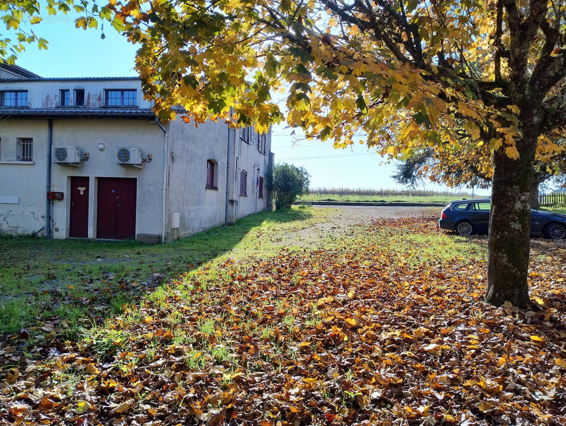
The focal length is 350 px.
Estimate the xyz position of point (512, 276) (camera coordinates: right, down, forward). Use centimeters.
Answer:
(315, 87, 480)

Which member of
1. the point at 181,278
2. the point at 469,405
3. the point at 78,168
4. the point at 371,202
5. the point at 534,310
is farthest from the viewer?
the point at 371,202

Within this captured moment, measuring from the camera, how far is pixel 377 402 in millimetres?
2938

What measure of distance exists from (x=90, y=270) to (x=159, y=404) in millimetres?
5677

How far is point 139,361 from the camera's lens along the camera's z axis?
140 inches

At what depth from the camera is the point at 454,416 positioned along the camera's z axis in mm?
2725

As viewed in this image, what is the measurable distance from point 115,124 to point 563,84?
40.2 ft

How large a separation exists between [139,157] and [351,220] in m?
12.0

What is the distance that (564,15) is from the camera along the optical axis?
5.04 m

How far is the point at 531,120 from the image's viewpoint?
464cm

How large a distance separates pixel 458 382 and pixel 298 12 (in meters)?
4.00

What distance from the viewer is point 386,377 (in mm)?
3172

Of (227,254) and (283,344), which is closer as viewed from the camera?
(283,344)

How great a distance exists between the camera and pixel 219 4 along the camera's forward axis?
13.8 ft

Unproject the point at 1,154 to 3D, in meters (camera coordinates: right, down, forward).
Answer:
(-10.26, -2.15, 12.74)

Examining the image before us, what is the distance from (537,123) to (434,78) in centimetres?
169

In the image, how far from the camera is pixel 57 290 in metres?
5.97

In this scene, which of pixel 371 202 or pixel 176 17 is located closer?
pixel 176 17

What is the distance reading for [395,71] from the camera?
314 cm

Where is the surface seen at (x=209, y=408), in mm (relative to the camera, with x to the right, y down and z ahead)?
(-606, 1605, 2869)

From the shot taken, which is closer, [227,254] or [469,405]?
[469,405]

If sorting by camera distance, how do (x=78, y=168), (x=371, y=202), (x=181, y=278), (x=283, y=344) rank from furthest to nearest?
(x=371, y=202) → (x=78, y=168) → (x=181, y=278) → (x=283, y=344)

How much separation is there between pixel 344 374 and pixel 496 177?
3.50 metres
